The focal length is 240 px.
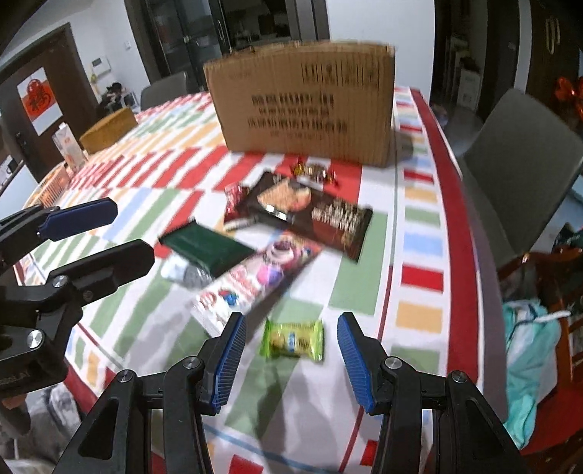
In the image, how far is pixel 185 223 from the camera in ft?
0.792

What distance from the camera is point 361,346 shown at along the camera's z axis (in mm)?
87

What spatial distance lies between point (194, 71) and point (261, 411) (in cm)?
217.5

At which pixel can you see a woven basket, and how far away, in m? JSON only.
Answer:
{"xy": [108, 130], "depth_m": 0.570}

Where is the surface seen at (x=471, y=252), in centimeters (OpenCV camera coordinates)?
(17.9, 1.2, 18.5)

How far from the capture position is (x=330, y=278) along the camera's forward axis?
0.633ft

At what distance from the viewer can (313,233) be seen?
0.665 ft

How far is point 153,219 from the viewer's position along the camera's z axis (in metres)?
0.280

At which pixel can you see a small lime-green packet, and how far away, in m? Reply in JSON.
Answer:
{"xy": [294, 340], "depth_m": 0.150}

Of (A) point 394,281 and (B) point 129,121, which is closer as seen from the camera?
(A) point 394,281

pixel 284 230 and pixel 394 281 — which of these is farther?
pixel 284 230

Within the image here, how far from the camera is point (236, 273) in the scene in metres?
0.177

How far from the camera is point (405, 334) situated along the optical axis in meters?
0.152

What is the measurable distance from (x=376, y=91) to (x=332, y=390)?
0.885 feet

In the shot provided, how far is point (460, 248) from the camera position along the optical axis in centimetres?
19.0

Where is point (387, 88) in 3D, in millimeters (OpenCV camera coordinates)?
(97, -154, 191)

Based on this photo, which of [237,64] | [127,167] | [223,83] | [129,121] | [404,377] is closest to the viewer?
[404,377]

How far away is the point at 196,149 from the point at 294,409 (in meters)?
0.422

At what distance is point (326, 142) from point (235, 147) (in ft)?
0.466
